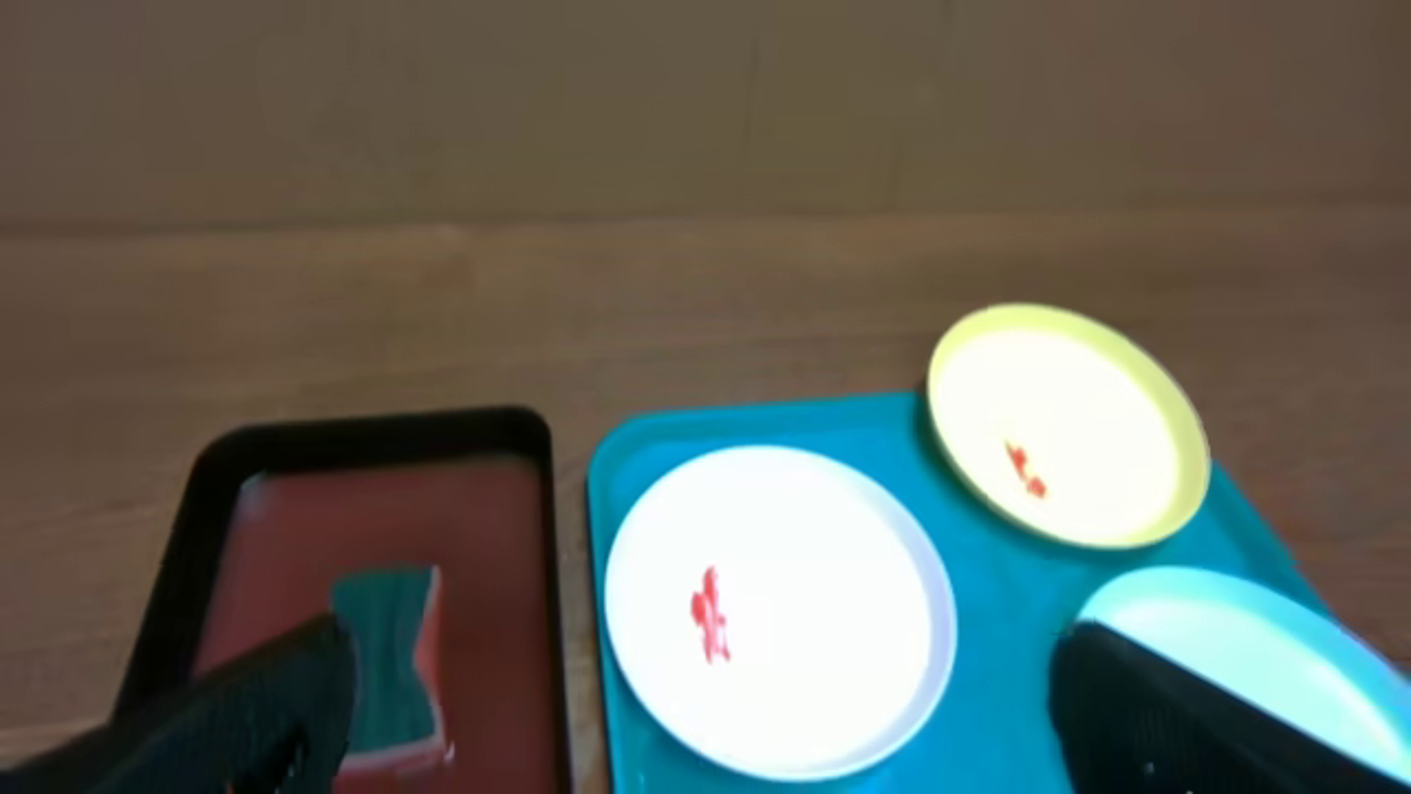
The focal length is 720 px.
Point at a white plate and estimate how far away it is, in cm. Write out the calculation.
Pixel: (805, 695)
Edges: (618, 532), (939, 693)
Apparent size = sqrt((939 - 618)^2 + (693 - 532)^2) = 359 px
Real size ≈ 18.5 cm
Depth = focal length * real size / apparent size = 720 * 18.5 / 359 = 37.1 cm
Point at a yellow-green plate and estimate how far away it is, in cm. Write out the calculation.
Pixel: (1065, 420)
Edges: (933, 360), (1203, 495)
Apparent size = sqrt((1203 - 933)^2 + (495 - 360)^2) = 302 px
Real size ≈ 18.7 cm
Depth = focal length * real size / apparent size = 720 * 18.7 / 302 = 44.6 cm
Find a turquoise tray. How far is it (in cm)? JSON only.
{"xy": [982, 750], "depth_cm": 35.5}
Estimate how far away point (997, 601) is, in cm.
41.0
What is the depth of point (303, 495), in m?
0.41
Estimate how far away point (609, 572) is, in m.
0.38
